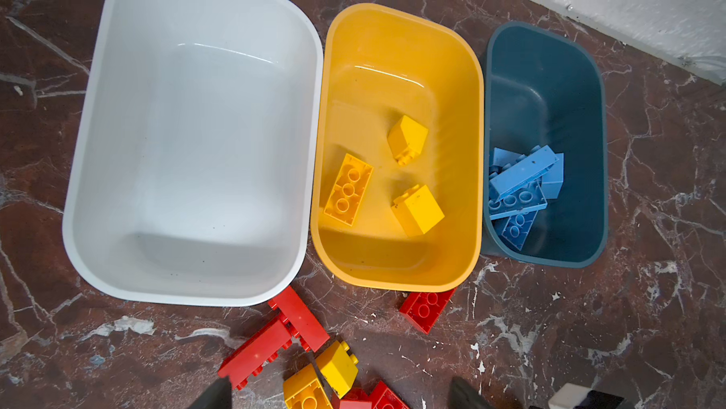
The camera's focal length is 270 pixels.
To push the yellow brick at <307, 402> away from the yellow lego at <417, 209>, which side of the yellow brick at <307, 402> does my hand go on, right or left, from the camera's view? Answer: right
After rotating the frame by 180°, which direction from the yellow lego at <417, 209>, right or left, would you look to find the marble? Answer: right
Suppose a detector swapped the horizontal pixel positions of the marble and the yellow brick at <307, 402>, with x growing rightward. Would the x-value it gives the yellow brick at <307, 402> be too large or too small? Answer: too small
